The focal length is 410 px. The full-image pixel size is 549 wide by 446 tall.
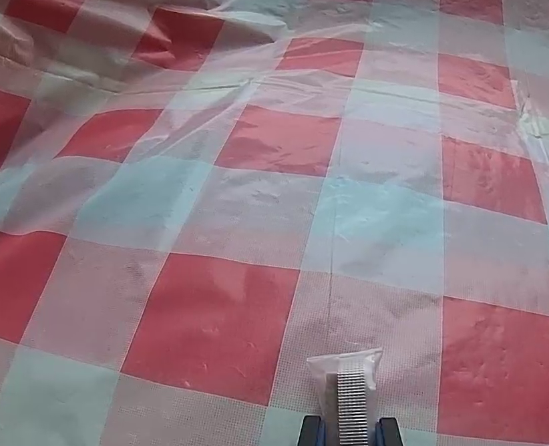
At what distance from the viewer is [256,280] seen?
159mm

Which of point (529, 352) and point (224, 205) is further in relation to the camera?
point (224, 205)

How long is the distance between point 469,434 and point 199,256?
12.4cm

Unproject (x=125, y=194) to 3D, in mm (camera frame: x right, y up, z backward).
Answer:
(-75, 17, -200)

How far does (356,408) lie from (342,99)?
19.2cm

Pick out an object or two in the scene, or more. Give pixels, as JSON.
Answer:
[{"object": "thin clear packet", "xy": [350, 428]}]

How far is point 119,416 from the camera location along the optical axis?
12.5 cm

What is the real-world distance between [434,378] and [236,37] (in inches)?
11.26

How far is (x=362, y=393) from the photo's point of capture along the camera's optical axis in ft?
0.37

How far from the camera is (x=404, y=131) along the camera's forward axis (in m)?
0.22

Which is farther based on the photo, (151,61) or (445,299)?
(151,61)

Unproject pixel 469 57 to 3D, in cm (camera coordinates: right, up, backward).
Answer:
(14.1, 13.7, -27.9)

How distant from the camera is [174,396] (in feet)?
0.42

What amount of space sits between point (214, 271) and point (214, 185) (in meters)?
0.05

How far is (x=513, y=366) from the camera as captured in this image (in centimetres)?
12.6

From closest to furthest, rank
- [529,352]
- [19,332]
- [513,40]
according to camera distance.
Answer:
[529,352] < [19,332] < [513,40]

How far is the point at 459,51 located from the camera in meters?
0.28

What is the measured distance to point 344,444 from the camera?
10.3 cm
